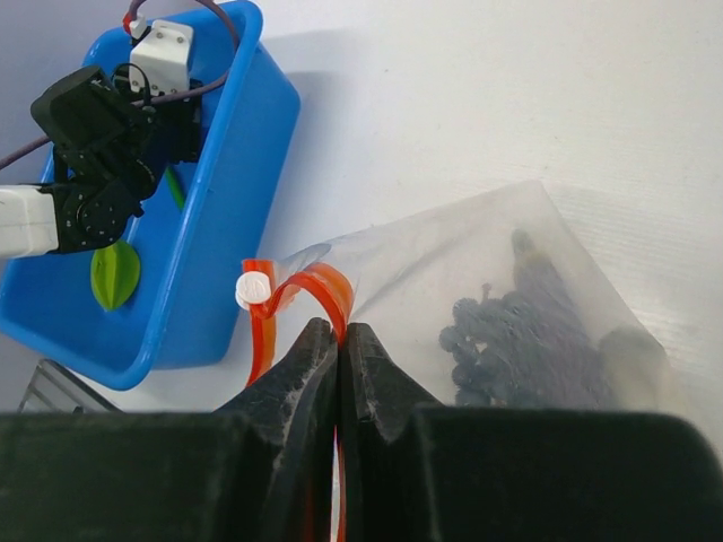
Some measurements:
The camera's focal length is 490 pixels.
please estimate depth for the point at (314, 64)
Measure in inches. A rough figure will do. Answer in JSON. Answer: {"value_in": 23}
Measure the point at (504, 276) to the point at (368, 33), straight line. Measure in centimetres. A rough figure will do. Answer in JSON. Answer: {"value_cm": 34}
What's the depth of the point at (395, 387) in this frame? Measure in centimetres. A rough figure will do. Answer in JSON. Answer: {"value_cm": 9}
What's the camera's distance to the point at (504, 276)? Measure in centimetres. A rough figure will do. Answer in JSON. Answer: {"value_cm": 38}
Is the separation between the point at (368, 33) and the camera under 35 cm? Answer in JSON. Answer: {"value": false}
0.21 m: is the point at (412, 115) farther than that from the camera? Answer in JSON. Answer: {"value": true}
